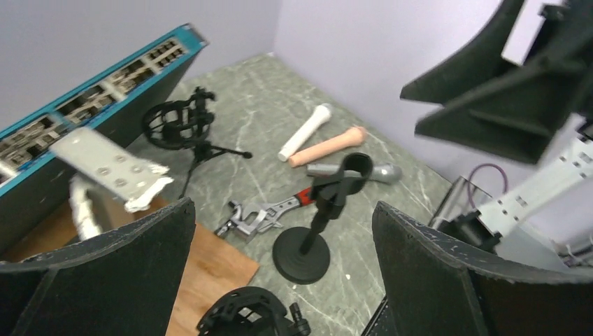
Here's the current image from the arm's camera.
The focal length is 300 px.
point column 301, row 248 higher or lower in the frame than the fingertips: Lower.
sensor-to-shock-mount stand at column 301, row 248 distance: 546 mm.
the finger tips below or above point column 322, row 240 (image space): Above.
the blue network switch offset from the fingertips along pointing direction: 182 mm.
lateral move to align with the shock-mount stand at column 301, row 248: Right 15 mm.
